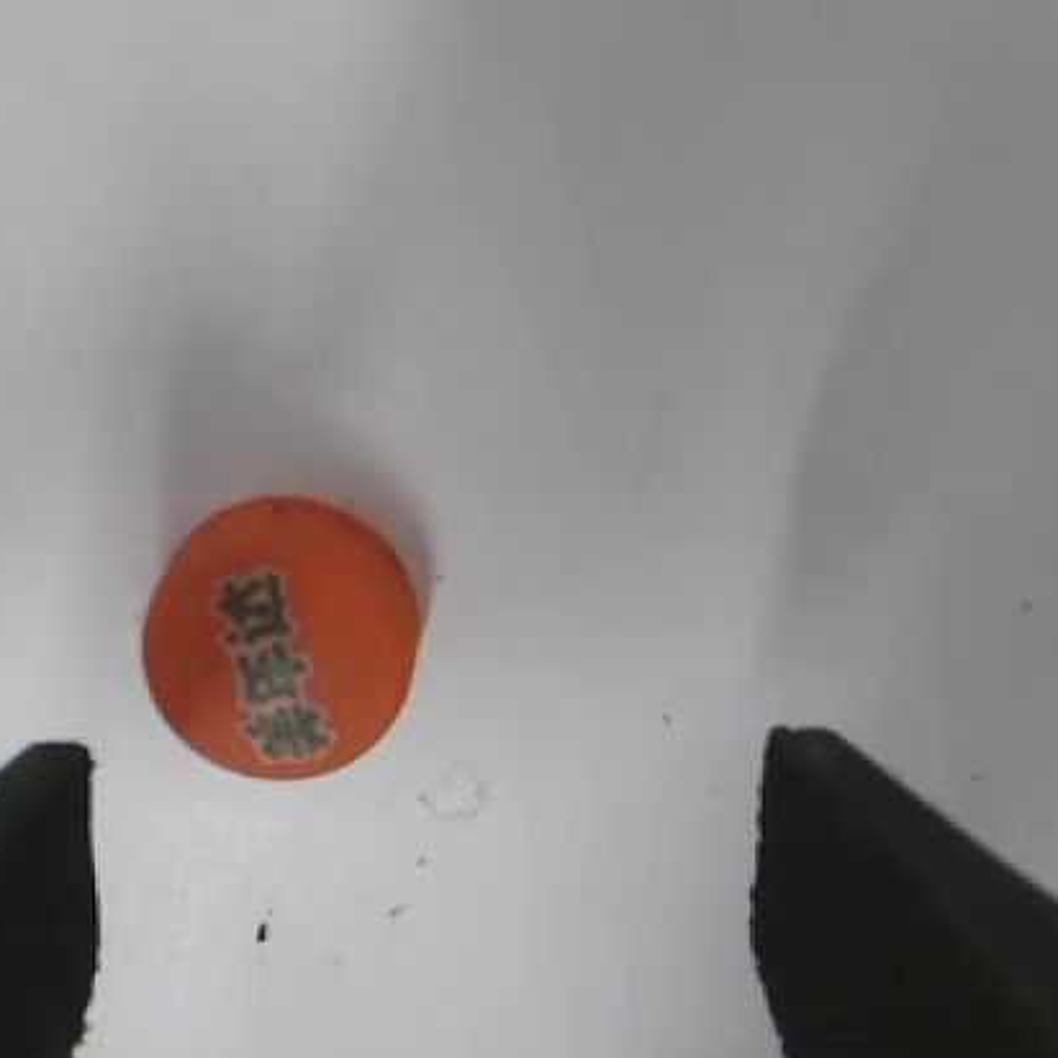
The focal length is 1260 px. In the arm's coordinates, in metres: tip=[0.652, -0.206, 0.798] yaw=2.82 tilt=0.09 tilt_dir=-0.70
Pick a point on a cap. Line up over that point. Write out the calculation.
Cap: pixel (286, 635)
Where the gripper would land: (443, 711)
Offset right in the image: about -0.015 m
Offset up in the image: about 0.015 m
Image right, in the arm's axes = (cos(yaw), sin(yaw)) = (cos(2.82), sin(2.82)) = (-0.949, 0.316)
Image up, in the arm's axes = (-sin(yaw), cos(yaw)) = (-0.316, -0.949)
Move = offset right * image right + offset up * image up = -0.015 * (-0.949, 0.316) + 0.015 * (-0.316, -0.949) = (0.009, -0.019) m
New position = tip + move = (0.652, -0.206) + (0.009, -0.019) = (0.661, -0.225) m
Distance to move = sqrt(0.009^2 + (-0.019)^2) = 0.021 m
Lined up to begin with (within 0.02 m)? 0.021 >= 0.02, so no
